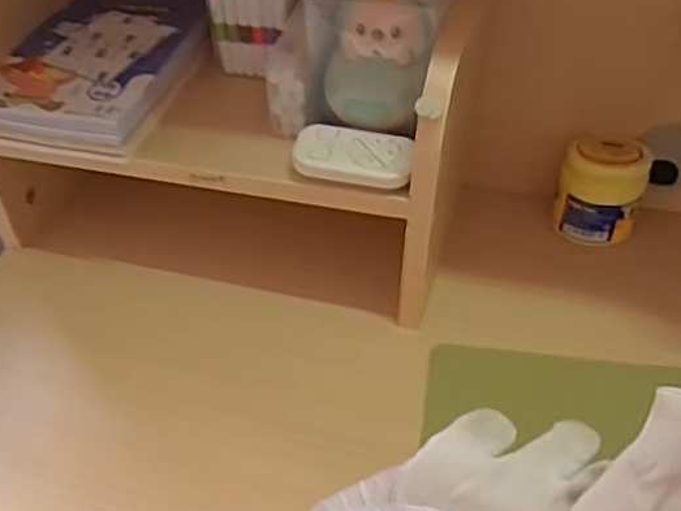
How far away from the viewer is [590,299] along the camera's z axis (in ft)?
2.236

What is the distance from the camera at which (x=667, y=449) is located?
339 millimetres

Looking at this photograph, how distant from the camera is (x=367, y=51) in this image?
1.707ft

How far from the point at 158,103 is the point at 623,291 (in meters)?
0.411

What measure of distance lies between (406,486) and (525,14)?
0.375 meters

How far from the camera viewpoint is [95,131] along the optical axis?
0.538 metres

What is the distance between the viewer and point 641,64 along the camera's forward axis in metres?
0.598

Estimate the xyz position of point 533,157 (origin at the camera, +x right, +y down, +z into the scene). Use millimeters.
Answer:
(151, -76, 649)

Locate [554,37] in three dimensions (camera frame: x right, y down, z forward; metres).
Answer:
(0.152, -0.156, 0.598)

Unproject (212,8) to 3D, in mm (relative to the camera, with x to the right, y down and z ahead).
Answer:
(-97, -182, 584)

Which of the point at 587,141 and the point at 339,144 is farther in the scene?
the point at 587,141

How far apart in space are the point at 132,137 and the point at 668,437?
0.386 m

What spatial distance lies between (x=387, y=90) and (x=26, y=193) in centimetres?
32.8

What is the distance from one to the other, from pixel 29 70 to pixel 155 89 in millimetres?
105

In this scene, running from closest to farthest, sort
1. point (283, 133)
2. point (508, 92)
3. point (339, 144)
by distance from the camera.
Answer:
point (339, 144)
point (283, 133)
point (508, 92)

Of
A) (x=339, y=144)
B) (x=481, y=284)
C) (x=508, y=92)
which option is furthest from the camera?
(x=481, y=284)

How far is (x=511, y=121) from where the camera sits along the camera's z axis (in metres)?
0.634

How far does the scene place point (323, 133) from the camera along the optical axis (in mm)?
517

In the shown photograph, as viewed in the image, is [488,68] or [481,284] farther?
[481,284]

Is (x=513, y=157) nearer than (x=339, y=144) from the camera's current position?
No

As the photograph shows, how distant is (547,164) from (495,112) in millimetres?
63

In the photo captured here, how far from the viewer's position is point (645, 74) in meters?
0.603

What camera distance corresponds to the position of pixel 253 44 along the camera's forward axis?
59.3 cm
